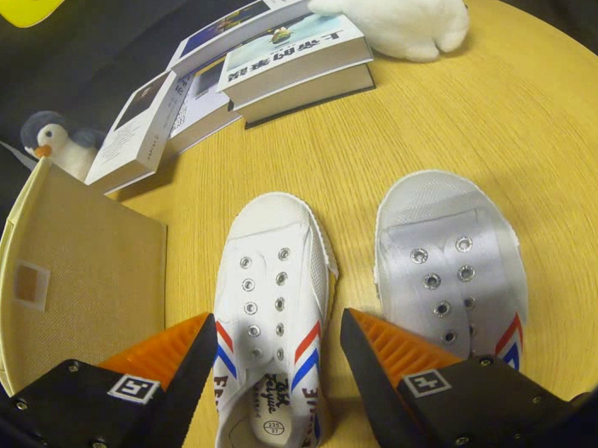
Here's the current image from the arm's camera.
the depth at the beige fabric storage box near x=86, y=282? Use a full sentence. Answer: From the look of it, the beige fabric storage box near x=86, y=282 is 7.2 in from the camera.
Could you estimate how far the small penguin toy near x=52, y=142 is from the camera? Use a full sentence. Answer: Looking through the camera, the small penguin toy near x=52, y=142 is about 12.8 in away.
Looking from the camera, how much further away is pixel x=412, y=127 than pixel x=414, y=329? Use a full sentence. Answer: Relative to pixel x=414, y=329, pixel x=412, y=127 is further back by 3.6 in.
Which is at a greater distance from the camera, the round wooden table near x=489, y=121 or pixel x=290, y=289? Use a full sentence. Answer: Between the round wooden table near x=489, y=121 and pixel x=290, y=289, the object deeper in the scene is the round wooden table near x=489, y=121.
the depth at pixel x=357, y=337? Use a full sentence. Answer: Looking through the camera, pixel x=357, y=337 is about 5.0 in away.
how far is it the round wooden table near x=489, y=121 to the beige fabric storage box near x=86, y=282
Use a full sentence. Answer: The round wooden table near x=489, y=121 and the beige fabric storage box near x=86, y=282 sit about 15.2 in from each other.
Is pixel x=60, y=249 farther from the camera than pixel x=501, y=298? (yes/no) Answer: yes
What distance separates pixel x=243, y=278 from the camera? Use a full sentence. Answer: In this image, the depth of pixel x=243, y=278 is roughly 7.1 in.
